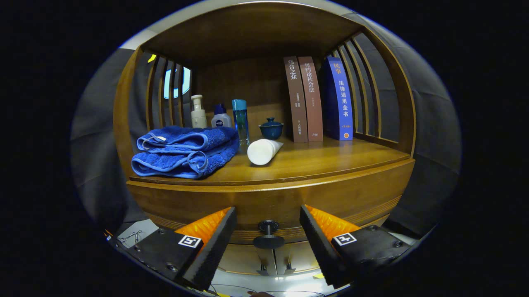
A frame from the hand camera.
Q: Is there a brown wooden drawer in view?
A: yep
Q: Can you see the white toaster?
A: nope
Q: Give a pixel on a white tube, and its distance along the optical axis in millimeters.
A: (263, 151), 178 millimetres
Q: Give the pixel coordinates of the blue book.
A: (339, 99)
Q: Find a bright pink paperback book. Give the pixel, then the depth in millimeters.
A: This photo doesn't show any bright pink paperback book.
